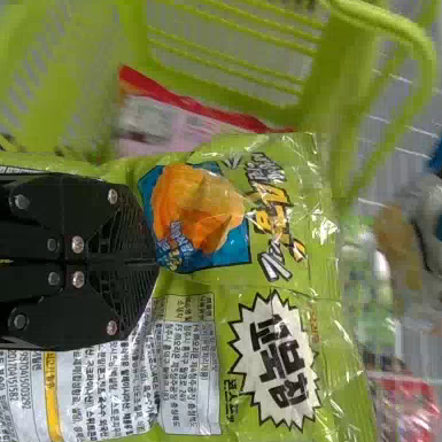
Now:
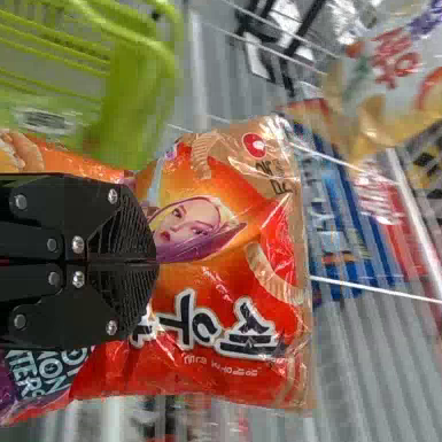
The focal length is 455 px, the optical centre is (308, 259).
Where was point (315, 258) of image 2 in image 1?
out of view
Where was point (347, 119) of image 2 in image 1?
out of view
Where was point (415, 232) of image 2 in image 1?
out of view
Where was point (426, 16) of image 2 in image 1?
out of view
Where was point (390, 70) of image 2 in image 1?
out of view
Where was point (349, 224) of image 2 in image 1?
out of view
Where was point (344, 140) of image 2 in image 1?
out of view
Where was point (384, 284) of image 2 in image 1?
out of view
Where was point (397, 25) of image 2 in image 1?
out of view
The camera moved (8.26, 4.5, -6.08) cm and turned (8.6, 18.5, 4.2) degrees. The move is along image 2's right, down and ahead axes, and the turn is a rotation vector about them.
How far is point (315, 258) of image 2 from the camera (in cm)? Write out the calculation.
Same point in image 1: out of view, so can't triangulate
Depth ≈ 48.3 cm
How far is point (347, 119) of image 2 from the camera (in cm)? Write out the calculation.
Same point in image 1: out of view, so can't triangulate
Depth ≈ 50.5 cm
